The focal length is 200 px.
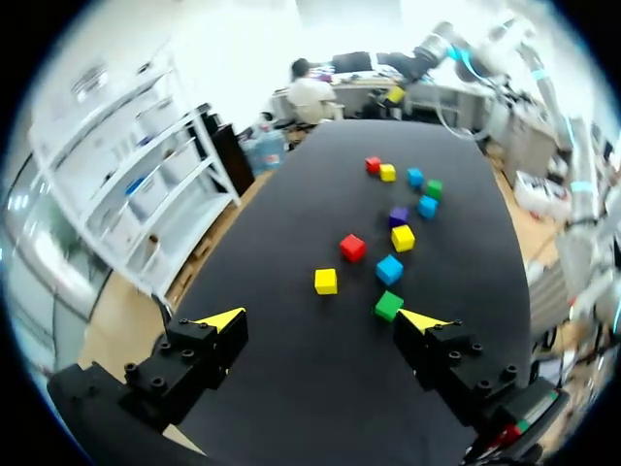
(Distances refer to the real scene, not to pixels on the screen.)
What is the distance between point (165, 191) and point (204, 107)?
0.92 meters

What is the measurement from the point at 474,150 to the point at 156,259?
187.6cm

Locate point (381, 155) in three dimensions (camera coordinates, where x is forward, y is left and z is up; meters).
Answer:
(0.567, -0.188, 0.248)

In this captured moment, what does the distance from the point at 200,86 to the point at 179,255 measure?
70.02 inches

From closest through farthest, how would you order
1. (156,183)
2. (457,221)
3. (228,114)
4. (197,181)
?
1. (457,221)
2. (156,183)
3. (197,181)
4. (228,114)

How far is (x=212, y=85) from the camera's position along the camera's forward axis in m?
1.59

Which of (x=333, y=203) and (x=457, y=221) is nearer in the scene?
(x=457, y=221)

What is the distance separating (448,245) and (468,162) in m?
0.36

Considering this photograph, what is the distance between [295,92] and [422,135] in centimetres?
175.5

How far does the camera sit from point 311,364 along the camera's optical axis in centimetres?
25.2

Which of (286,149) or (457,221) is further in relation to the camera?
(286,149)

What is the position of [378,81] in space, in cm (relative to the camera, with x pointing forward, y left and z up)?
(187.1, -71.4, 190.0)

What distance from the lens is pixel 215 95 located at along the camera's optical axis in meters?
1.67

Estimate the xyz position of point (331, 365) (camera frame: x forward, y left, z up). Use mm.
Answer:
(247, -16, -180)

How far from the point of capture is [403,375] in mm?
215

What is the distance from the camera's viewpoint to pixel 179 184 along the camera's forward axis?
121.0 centimetres

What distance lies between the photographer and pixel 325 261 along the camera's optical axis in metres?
0.36

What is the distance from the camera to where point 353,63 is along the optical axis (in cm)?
211.9

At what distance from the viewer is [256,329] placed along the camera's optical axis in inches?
11.83

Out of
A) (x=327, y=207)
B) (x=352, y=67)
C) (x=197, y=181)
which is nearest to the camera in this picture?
(x=327, y=207)

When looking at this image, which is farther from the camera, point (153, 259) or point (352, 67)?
point (352, 67)

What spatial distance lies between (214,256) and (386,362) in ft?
1.33

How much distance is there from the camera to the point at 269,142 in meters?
2.02
